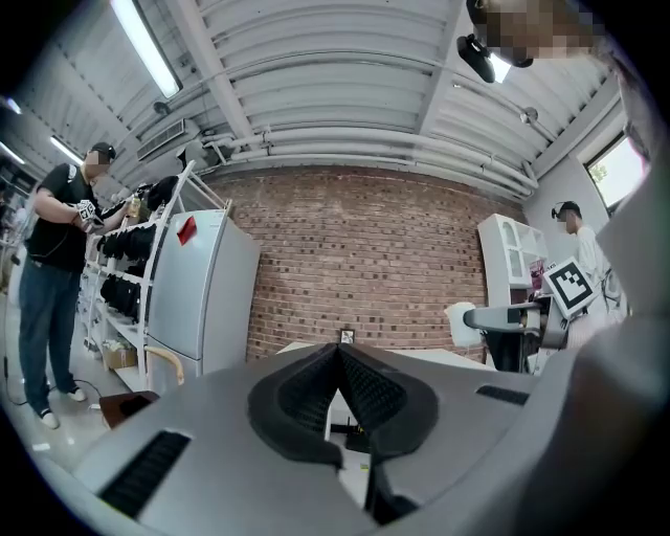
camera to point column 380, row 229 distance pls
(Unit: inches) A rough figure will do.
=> Approximately 54 inches
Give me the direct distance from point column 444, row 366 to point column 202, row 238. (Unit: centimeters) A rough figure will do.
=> Approximately 108 centimeters
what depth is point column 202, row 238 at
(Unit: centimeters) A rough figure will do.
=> Approximately 74 centimeters
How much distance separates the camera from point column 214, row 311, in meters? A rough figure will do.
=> Approximately 0.76 meters
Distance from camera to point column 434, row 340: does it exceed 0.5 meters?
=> Yep
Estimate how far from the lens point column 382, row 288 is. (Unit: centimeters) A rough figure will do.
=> Approximately 125 centimeters
